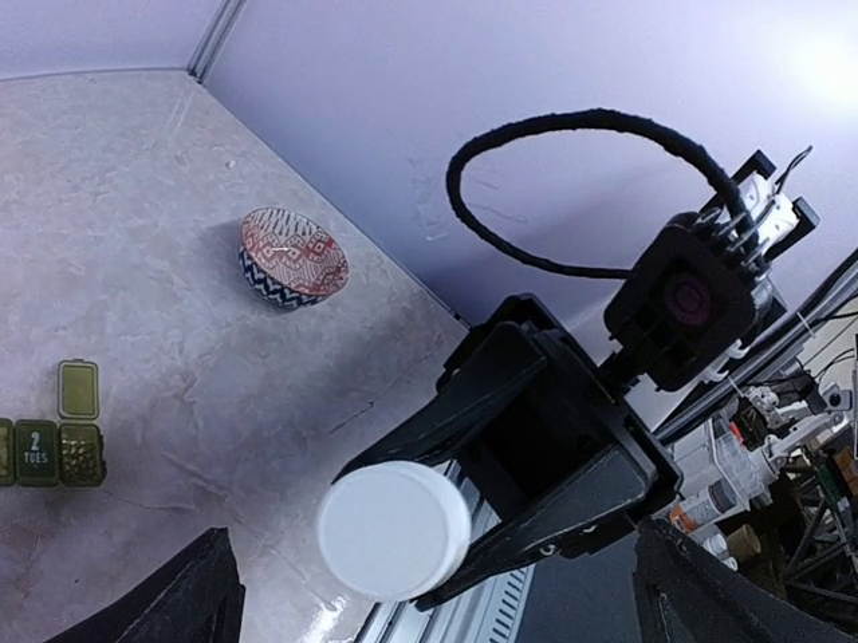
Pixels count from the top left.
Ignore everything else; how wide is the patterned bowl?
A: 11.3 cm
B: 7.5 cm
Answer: A
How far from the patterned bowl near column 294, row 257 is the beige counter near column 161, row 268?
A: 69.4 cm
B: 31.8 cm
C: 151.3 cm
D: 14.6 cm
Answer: D
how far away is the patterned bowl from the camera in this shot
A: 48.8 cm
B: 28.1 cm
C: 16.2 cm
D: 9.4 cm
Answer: A
